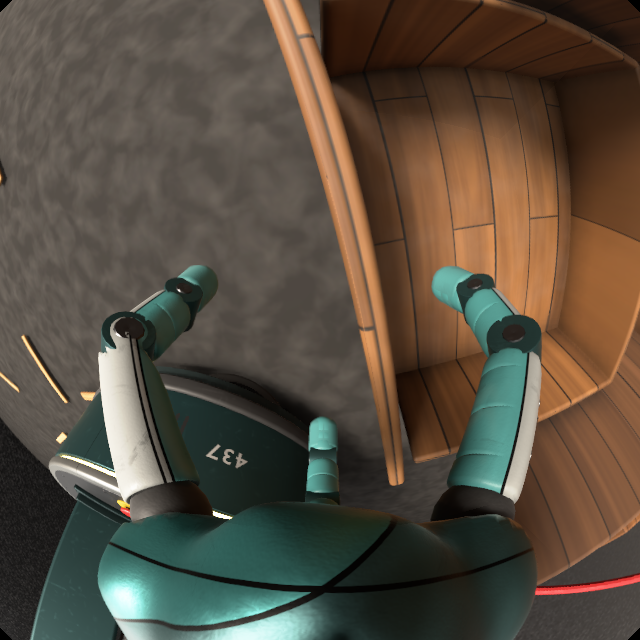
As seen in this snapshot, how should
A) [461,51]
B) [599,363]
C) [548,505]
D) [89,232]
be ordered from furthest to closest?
[89,232]
[599,363]
[548,505]
[461,51]

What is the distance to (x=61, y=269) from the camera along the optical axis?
1.028 ft

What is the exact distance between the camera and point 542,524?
12.1cm

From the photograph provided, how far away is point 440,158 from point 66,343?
0.717m

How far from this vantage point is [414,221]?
0.222m

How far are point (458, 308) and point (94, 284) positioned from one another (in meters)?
0.490

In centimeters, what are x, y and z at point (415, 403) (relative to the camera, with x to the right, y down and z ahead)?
(10.2, 8.9, 26.4)

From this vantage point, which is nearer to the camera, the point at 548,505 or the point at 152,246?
the point at 548,505

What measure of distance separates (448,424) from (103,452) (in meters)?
0.375

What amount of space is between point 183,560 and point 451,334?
0.310 meters

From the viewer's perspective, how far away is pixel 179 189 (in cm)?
26.8

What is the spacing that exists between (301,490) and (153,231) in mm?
391

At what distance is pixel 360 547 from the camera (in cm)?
2.0

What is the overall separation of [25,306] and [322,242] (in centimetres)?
69.8

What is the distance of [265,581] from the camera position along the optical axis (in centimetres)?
1.6

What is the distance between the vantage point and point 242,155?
0.828 feet

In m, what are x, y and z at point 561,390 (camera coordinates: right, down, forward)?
(0.262, 0.076, 0.199)

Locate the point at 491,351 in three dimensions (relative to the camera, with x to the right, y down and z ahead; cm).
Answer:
(5.1, 0.9, 6.8)

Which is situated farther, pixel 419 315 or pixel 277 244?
pixel 277 244

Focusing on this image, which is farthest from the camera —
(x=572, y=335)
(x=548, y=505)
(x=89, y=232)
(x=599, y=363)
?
(x=89, y=232)

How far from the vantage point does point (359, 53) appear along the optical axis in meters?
0.120

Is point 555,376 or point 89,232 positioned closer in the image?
point 555,376

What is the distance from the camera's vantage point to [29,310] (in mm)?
356
